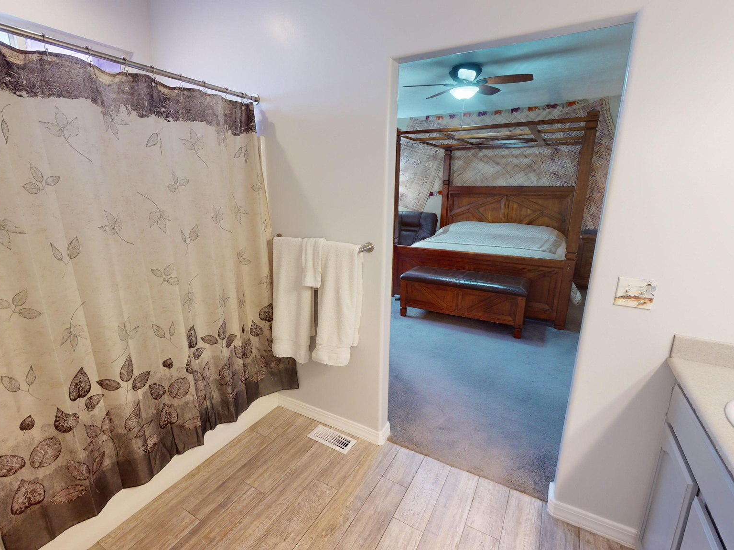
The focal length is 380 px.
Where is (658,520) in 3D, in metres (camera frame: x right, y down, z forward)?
(0.98, 0.84, 1.34)

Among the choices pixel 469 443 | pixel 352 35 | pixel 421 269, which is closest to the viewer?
pixel 352 35

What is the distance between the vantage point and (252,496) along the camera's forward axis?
1.68 meters

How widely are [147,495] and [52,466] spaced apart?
52 cm

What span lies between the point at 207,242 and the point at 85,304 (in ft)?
1.79

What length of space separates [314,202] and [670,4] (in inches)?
55.8

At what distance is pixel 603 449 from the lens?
1.54m

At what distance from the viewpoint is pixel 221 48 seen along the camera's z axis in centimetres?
188

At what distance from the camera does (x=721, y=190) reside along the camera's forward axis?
121cm

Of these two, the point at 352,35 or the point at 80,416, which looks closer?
the point at 80,416

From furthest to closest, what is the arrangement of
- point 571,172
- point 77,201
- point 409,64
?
point 571,172 → point 409,64 → point 77,201

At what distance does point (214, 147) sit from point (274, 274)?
2.24ft

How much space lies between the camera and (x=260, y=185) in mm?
1865

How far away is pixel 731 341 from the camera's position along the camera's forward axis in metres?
1.29

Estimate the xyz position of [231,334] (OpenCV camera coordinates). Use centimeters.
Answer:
(-69, 30, 186)

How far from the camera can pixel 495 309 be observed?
11.7ft

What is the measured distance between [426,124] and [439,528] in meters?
5.00

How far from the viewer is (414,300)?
3.90 meters

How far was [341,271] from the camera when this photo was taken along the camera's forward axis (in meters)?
1.80

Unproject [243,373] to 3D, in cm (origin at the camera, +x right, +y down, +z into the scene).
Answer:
(-67, 53, 197)

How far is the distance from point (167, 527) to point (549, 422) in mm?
2098

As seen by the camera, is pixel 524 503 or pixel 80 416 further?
pixel 524 503

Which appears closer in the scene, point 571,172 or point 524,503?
point 524,503
